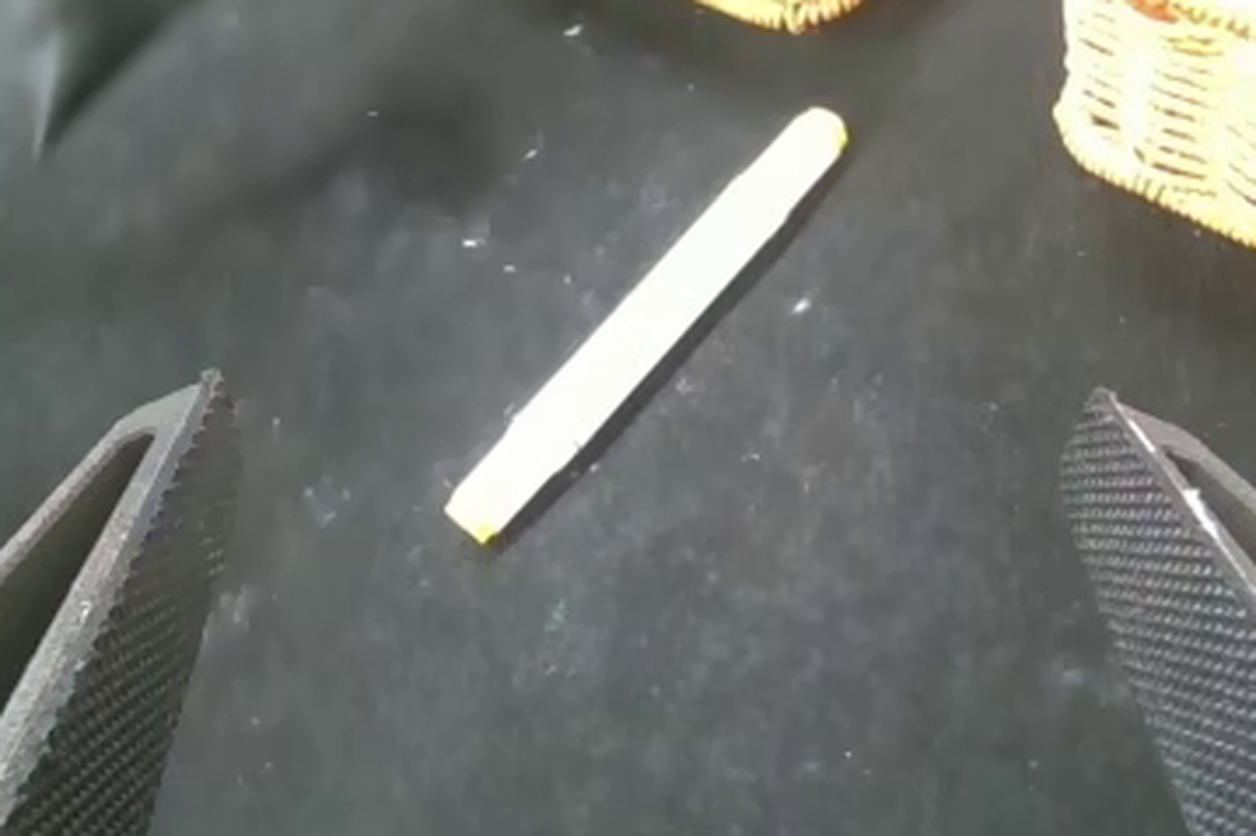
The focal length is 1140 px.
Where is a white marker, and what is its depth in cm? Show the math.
Pixel: (645, 330)
Opposite edges: (462, 529), (834, 116)
Span in the image = sqrt((834 - 462)^2 + (529 - 116)^2) = 556 px
True span ≈ 15.5 cm
Distance from the camera = focal length * true span / span in the image = 1140 * 15.5 / 556 = 31.8 cm
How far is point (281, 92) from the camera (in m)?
0.455
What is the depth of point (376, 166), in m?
0.407
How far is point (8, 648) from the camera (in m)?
0.093
